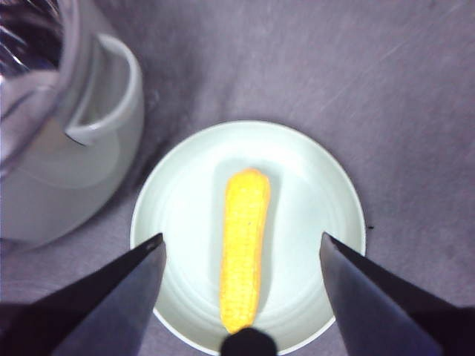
What's the depth to the cob? Round it.
Answer:
The image puts the cob at a depth of 27 cm.
What's the depth to the plate? Round it.
Answer:
The image puts the plate at a depth of 32 cm.
How much does the cob measure along its longest side? Round it.
Answer:
Judging from the image, the cob is about 13 cm long.
For a two-finger grasp, how wide is the cob? Round it.
Answer:
Edge to edge, the cob spans 3 cm.
